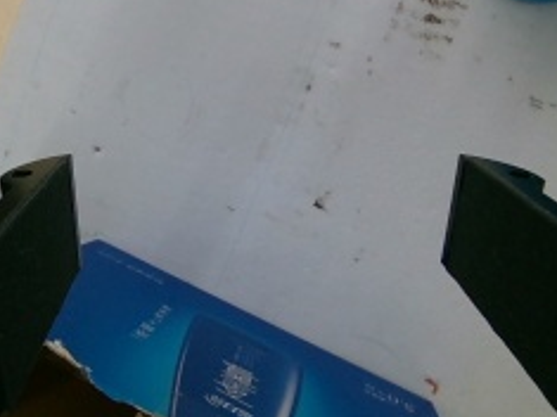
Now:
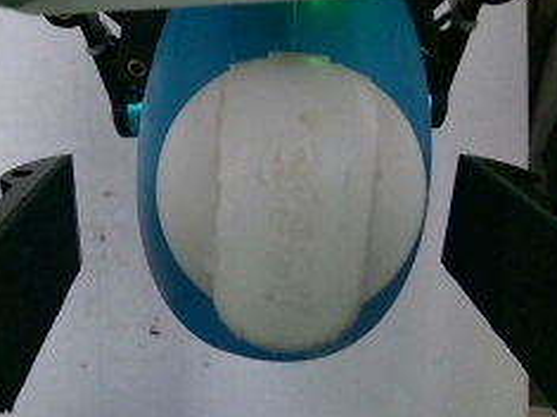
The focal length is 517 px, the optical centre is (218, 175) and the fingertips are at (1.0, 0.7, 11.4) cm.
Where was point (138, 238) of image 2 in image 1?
[345, 103]
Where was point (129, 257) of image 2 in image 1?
[327, 118]
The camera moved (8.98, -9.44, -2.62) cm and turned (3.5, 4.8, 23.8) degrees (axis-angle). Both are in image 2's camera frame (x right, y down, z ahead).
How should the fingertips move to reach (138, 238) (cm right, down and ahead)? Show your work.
In image 1: (345, 103)
Lens distortion: small
Without the rotation = (345, 103) rotated by (-3.5, -4.8, -23.8) degrees = (268, 100)
Parallax in y = 100 - 238 = -138 px
Pixels from centre = 100 - 175 = -75 px
Depth = (focal length × move down - pixels from centre × move ahead) / parallax = (517 × (-9.44) - (-75) × (-2.62)) / (-138) = (-4880.48 - 196.5) / (-138) = -5076.98 / (-138) = 36.8 cm
Right of the camera = (x - centre x) × depth / focal length = (138 - 218) × 36.8 / 517 = -5.7 cm
Down from the camera = (y - centre y) × depth / focal length = (238 - 175) × 36.8 / 517 = 4.5 cm
From the fingertips = (right, down, depth) - fingertips = (-5.7, 4.5, 36.8) - (1.0, 0.7, 11.4) = (-6.7, 3.8, 25.4) cm
Between the fingers? no
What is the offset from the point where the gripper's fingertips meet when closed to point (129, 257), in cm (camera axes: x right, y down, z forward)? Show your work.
In image 1: (327, 118)
Lens distortion: small
Without the rotation = (327, 118) rotated by (-3.5, -4.8, -23.8) degrees = (258, 120)
Parallax in y = 120 - 257 = -137 px
Pixels from centre = 120 - 175 = -55 px
Depth = (focal length × move down - pixels from centre × move ahead) / parallax = (517 × (-9.44) - (-55) × (-2.62)) / (-137) = (-4880.48 - 144.1) / (-137) = -5024.58 / (-137) = 36.7 cm
Right of the camera = (x - centre x) × depth / focal length = (129 - 218) × 36.7 / 517 = -6.3 cm
Down from the camera = (y - centre y) × depth / focal length = (257 - 175) × 36.7 / 517 = 5.8 cm
From the fingertips = (right, down, depth) - fingertips = (-6.3, 5.8, 36.7) - (1.0, 0.7, 11.4) = (-7.3, 5.1, 25.3) cm
Between the fingers? no
